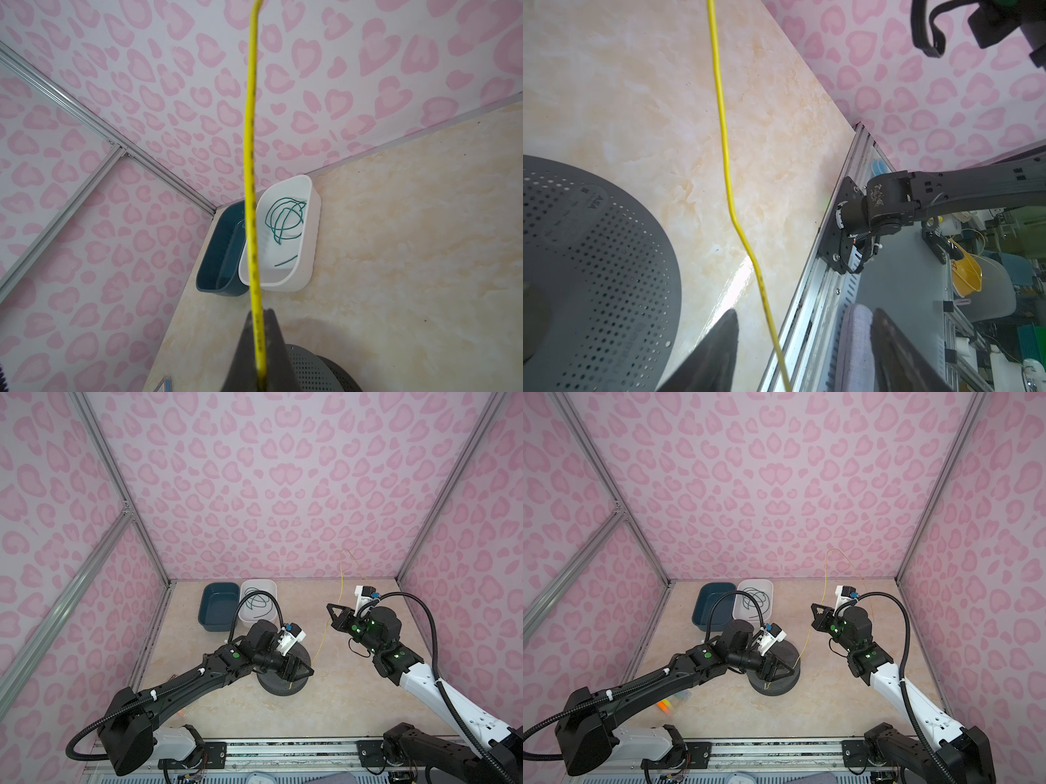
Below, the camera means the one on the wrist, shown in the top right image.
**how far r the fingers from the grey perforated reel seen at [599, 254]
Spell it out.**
sixteen centimetres

